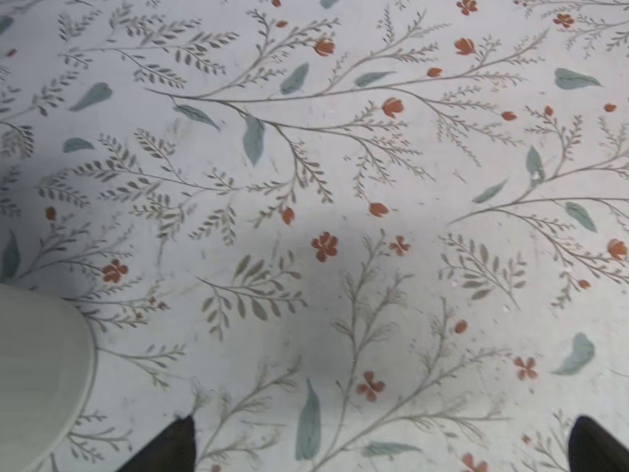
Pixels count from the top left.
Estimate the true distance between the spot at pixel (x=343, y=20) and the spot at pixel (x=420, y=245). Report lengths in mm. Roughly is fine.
187

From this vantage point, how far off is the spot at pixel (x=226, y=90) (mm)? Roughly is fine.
293

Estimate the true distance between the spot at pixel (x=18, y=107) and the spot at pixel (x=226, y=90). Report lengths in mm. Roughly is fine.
158

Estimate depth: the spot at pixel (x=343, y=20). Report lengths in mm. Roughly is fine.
297

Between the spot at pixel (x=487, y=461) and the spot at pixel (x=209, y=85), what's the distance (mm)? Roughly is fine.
292

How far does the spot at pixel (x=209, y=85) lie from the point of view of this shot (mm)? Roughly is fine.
297

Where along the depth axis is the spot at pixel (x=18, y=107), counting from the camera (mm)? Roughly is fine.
323

